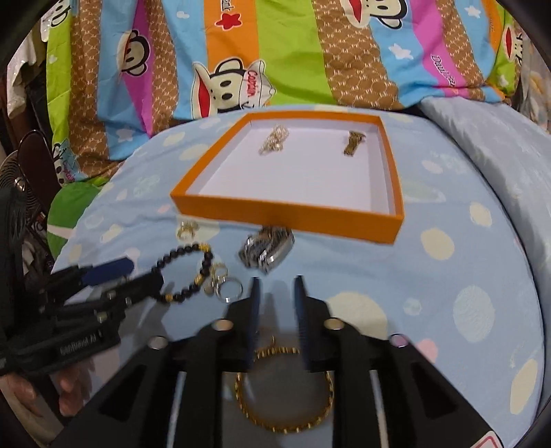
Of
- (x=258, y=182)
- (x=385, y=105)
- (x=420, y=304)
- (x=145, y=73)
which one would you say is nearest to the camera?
(x=420, y=304)

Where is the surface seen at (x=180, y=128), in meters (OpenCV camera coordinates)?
(-0.222, -0.239, 0.413)

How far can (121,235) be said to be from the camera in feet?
0.719

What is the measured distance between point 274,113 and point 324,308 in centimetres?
30.4

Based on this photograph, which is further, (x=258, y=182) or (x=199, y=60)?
(x=199, y=60)

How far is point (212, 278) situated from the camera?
16.2 cm

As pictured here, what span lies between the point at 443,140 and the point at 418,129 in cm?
4.9

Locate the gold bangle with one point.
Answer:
[286,389]

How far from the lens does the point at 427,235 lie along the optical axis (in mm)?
153

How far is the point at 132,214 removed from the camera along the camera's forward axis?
0.240m

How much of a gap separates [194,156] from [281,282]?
0.251m

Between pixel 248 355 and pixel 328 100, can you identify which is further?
pixel 328 100

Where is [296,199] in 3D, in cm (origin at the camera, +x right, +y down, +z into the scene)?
(1.9, -3.1, 20.3)

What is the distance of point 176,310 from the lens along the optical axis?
150 millimetres

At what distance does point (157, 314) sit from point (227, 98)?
1.516ft

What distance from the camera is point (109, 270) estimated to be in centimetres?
15.6

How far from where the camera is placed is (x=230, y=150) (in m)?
0.282

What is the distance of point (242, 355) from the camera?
2.61 inches
